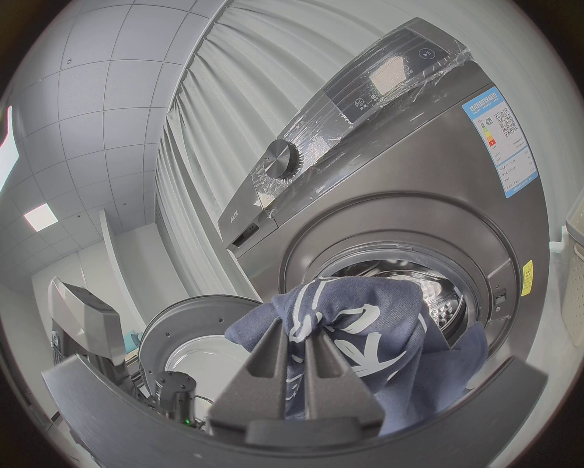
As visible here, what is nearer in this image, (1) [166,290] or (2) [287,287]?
(2) [287,287]

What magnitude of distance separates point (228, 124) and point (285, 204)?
1072 millimetres

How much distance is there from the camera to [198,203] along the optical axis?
126.5 centimetres

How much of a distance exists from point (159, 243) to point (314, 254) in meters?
4.426

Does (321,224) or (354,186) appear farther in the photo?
(321,224)

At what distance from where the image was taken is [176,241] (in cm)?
197.7

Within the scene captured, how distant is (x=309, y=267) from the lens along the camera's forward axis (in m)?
0.287

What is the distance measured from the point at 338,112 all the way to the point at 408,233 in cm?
17.2

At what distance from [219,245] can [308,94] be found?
1224 millimetres

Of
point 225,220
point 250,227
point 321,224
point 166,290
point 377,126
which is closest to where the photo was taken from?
point 377,126

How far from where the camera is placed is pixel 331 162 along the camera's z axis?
0.186 meters

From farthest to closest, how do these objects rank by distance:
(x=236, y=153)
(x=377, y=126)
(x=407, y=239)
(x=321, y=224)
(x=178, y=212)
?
(x=178, y=212) → (x=236, y=153) → (x=321, y=224) → (x=407, y=239) → (x=377, y=126)

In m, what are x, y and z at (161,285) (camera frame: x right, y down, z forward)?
(-3.004, 1.174, 2.842)

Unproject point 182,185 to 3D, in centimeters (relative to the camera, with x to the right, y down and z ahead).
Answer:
(-107.3, -46.6, 130.3)

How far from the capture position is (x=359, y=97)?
0.136m

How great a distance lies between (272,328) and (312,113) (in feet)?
0.782

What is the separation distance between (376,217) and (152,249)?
14.898 feet

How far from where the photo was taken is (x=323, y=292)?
0.080 m

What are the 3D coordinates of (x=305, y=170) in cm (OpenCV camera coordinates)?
(1.7, -8.5, 20.4)

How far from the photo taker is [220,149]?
1.028 m

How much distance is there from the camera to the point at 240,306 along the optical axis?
30.7 cm

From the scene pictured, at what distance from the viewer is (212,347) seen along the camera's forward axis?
0.876ft
